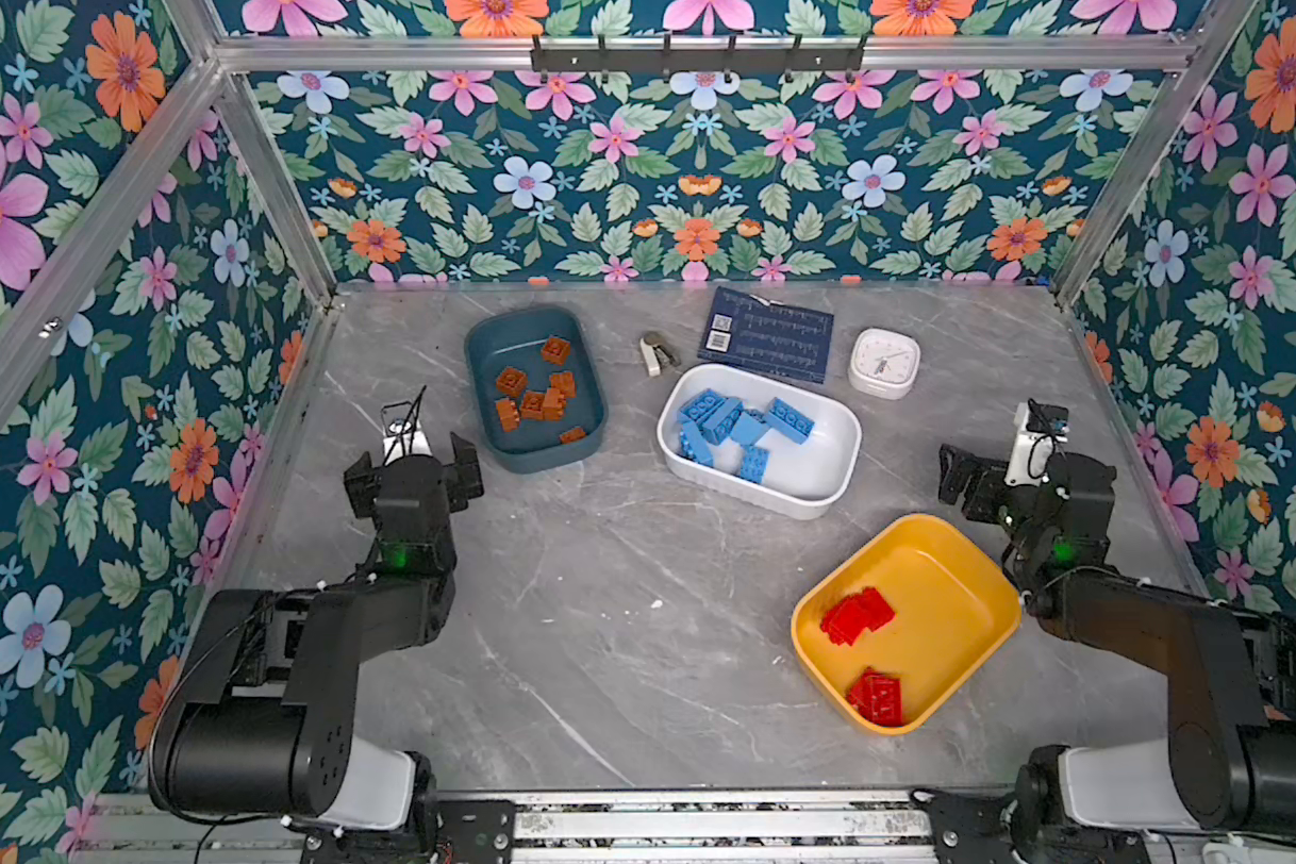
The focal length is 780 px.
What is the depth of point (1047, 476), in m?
0.729
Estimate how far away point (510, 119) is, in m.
1.036
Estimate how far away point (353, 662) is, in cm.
49.7
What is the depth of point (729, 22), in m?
0.934
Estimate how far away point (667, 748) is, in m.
0.812
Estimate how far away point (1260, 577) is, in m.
0.890
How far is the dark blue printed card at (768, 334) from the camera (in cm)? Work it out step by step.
Actual size ≈ 18.8 cm
Opposite edges: (705, 321), (831, 347)
Size in pixels = √((831 − 705)² + (347 − 321)²) = 129 px
Distance from the camera = focal length × actual size / size in pixels = 780 × 18.8 / 129 = 113.7 cm
